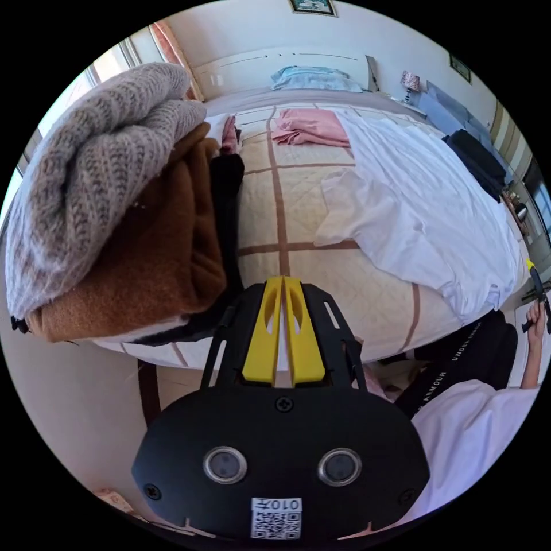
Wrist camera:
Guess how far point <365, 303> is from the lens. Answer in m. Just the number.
0.193
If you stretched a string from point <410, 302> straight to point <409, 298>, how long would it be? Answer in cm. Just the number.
0.7
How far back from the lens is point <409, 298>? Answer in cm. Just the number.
18.6
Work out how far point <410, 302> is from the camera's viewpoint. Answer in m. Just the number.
0.186
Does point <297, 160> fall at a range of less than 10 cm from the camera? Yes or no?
no
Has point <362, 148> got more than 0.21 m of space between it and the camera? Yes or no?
yes
